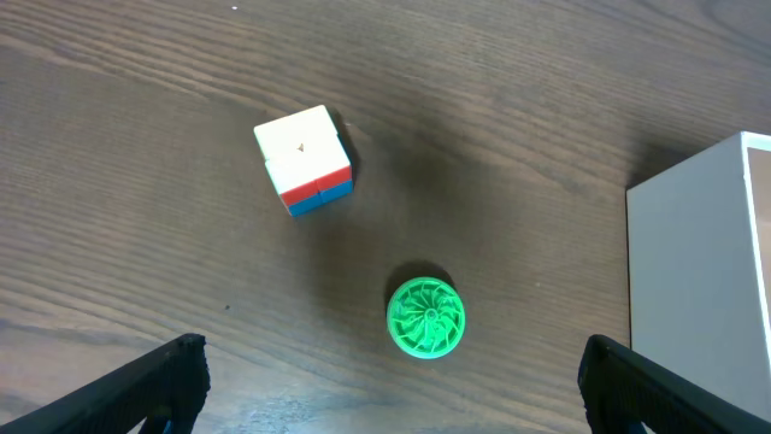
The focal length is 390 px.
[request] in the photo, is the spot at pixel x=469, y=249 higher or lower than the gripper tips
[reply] higher
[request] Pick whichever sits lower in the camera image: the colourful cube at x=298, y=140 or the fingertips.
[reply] the fingertips
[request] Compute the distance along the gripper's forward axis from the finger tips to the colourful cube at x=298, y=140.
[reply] 0.175 meters
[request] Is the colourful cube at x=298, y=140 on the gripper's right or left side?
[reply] left
